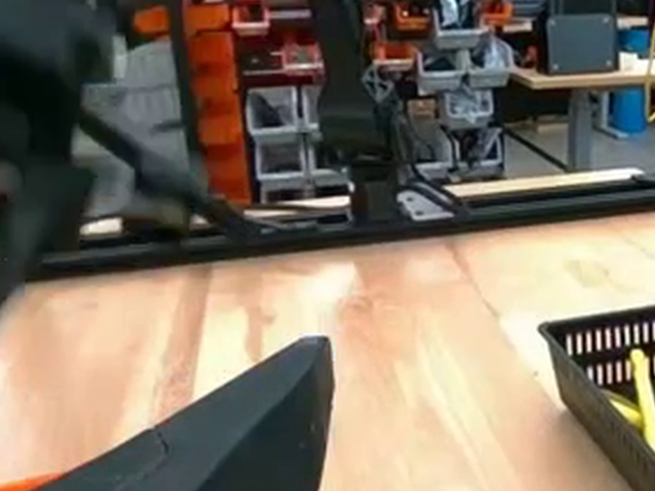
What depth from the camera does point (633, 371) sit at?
44.5 centimetres

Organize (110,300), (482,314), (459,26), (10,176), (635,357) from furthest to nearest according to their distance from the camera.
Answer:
(459,26), (110,300), (482,314), (635,357), (10,176)

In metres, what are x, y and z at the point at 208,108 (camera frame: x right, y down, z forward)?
(-0.407, -0.490, 2.729)

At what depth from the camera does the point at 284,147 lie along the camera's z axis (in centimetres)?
243.8

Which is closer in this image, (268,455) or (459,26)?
(268,455)

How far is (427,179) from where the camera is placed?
2.770 feet

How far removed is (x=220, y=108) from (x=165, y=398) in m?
2.25

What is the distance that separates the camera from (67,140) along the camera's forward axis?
0.35m

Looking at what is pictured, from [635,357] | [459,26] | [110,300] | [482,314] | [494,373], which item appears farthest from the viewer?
[459,26]

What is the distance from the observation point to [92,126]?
0.72 meters

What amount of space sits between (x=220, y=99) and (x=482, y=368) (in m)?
2.29

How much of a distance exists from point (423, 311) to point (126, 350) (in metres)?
0.24

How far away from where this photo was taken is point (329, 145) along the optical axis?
2.522 feet

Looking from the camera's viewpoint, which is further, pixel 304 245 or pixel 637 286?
pixel 304 245

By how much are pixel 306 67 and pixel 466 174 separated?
2.017ft

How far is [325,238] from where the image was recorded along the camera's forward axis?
777 mm

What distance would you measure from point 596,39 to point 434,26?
54.7 cm

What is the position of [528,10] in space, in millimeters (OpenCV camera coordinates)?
(719, -841, 2540)

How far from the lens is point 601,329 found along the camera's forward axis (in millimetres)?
461

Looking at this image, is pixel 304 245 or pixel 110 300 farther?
pixel 304 245

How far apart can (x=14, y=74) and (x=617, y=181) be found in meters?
0.72

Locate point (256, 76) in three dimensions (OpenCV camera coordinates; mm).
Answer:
(-222, -564, 2520)

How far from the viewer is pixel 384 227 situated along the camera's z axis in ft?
2.57
